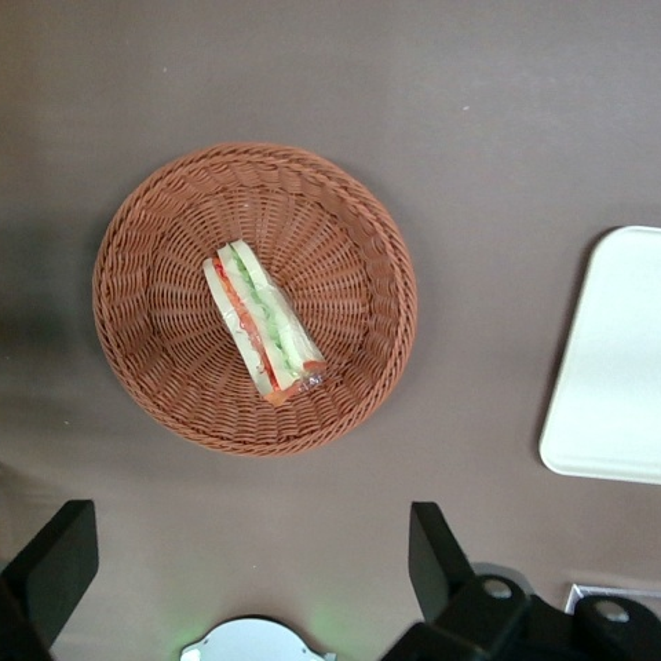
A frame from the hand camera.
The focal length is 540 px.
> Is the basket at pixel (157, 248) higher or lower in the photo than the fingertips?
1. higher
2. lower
1. higher
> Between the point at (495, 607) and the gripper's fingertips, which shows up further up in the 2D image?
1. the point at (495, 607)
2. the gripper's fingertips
2. the gripper's fingertips
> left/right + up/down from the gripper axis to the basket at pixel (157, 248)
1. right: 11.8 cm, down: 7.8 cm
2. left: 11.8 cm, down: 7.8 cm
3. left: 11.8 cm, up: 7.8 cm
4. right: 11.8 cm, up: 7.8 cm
3. left: 11.8 cm, up: 7.8 cm
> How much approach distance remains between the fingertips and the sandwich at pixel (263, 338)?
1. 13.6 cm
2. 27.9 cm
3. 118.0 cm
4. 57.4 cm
2. 27.9 cm
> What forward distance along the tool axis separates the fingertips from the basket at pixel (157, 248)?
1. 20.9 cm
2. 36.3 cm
2. 36.3 cm
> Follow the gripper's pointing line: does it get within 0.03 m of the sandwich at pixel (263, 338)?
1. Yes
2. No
1. Yes
